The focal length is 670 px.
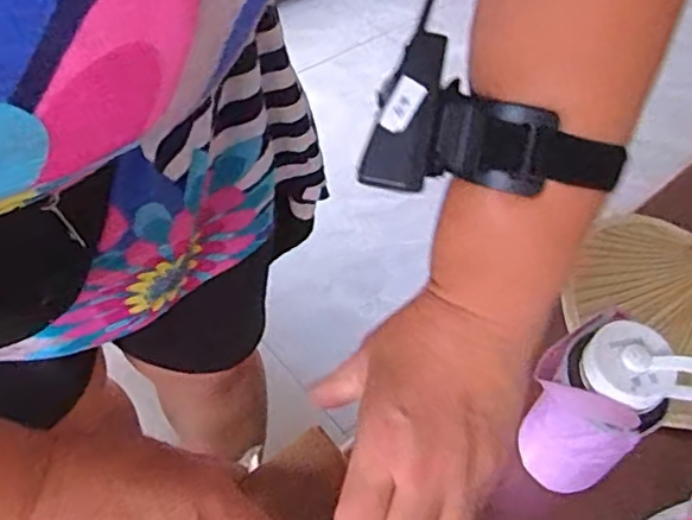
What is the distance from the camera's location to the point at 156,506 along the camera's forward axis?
27.5 centimetres

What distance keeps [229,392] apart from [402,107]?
501mm

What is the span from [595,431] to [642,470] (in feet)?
0.513

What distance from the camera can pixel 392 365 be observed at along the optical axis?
307 mm

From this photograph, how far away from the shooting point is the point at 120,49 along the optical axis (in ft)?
0.733

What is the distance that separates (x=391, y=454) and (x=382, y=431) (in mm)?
11

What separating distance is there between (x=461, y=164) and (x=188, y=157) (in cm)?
19.5

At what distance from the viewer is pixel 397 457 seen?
0.294 meters

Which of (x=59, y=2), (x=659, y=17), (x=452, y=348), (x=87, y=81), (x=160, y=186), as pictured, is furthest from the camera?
(x=160, y=186)

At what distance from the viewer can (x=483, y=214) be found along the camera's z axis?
29.0 cm

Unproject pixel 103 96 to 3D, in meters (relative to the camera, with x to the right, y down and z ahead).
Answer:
(-0.080, -0.054, 0.235)

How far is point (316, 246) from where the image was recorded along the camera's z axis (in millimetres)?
1336

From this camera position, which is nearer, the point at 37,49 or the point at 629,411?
the point at 37,49

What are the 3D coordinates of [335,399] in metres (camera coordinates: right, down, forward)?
(-0.005, 0.075, 0.355)

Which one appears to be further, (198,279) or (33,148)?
(198,279)

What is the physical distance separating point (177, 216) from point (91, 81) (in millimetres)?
217

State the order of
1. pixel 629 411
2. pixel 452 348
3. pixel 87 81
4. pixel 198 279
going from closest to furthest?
pixel 87 81 < pixel 452 348 < pixel 629 411 < pixel 198 279

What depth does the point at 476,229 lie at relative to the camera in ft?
0.963

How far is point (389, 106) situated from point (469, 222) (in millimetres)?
63

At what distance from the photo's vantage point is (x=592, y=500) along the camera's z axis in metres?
0.587

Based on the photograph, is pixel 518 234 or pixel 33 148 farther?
pixel 518 234

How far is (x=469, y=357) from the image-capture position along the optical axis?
0.300m

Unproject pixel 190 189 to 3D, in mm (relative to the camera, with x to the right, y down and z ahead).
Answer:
(-98, -45, 440)
